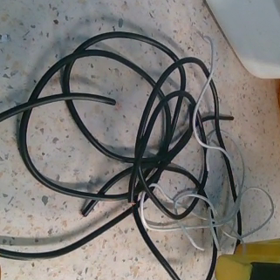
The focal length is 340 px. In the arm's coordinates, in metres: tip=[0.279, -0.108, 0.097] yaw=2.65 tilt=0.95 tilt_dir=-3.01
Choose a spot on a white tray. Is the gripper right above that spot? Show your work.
White tray: pixel (274, 0)
Spot straight below the gripper: (20, 217)
Gap right in the image ~ 0.128 m
Gap up in the image ~ 0.122 m
Image right, in the arm's axes = (cos(yaw), sin(yaw)) = (cos(2.65), sin(2.65)) = (-0.882, 0.472)
Image up, in the arm's axes = (-sin(yaw), cos(yaw)) = (-0.472, -0.882)
Move = gap right * image right + gap up * image up = 0.128 * (-0.882, 0.472) + 0.122 * (-0.472, -0.882) = (-0.170, -0.047) m
Goal = tip + move = (0.279, -0.108) + (-0.170, -0.047) = (0.109, -0.155) m
Length of the move = sqrt((-0.170)**2 + (-0.047)**2) = 0.176 m
Lined up (within 0.02 m)? 0.176 >= 0.02, so no
